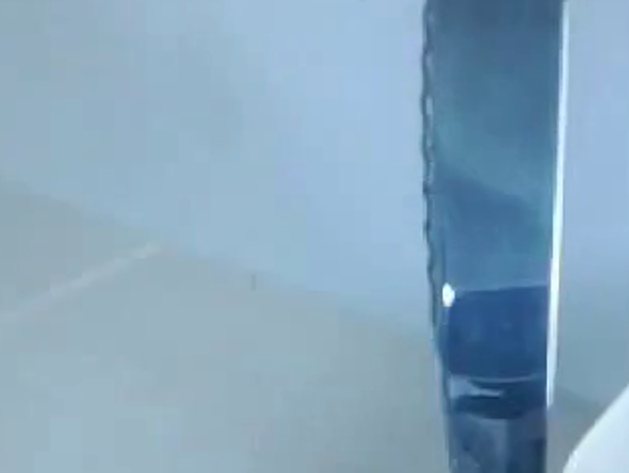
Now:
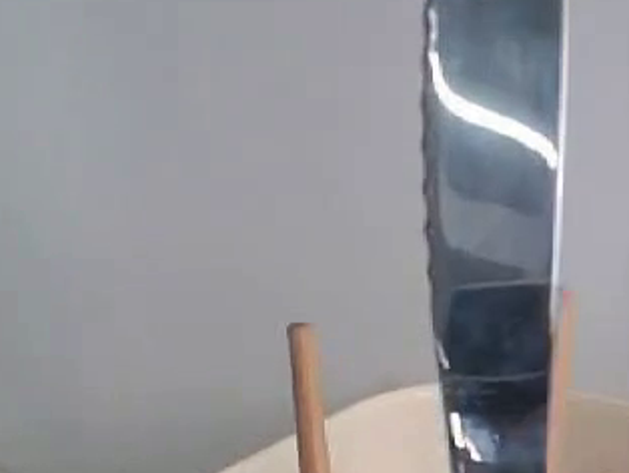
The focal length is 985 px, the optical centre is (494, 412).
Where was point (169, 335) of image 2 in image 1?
hidden
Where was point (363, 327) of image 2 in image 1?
out of view
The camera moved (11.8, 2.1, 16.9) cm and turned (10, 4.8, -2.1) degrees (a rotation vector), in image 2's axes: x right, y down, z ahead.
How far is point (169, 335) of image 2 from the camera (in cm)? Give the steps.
Match in image 1: hidden, so can't triangulate
Estimated depth ≈ 41.8 cm
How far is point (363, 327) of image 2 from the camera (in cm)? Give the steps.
Match in image 1: out of view, so can't triangulate
Estimated depth ≈ 35.1 cm
